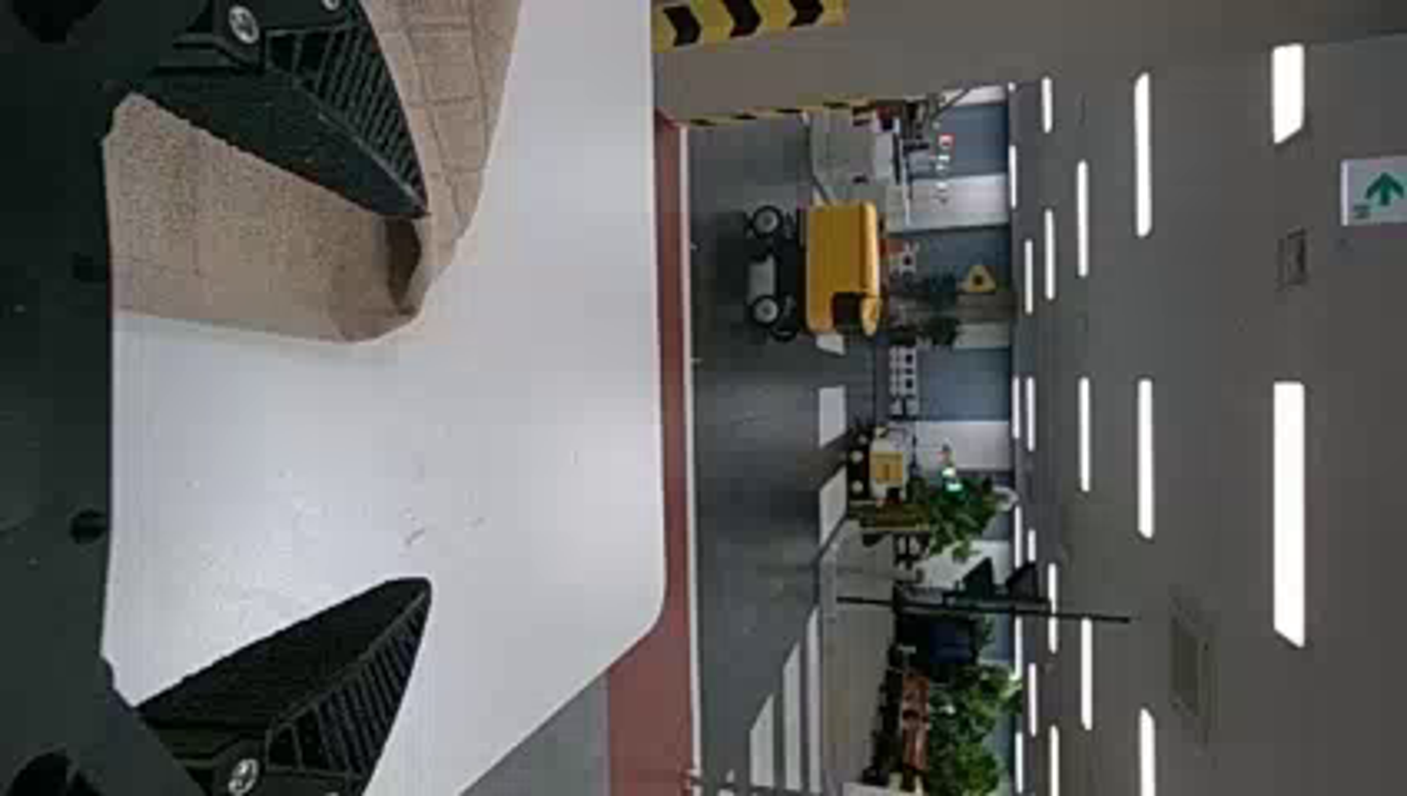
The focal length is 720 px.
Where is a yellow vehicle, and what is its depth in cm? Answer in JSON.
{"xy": [814, 283], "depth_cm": 412.4}
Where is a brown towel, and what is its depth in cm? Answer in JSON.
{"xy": [250, 253], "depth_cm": 25.5}
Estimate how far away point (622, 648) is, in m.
0.552
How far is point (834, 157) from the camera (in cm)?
671.2
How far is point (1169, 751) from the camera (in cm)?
528.9
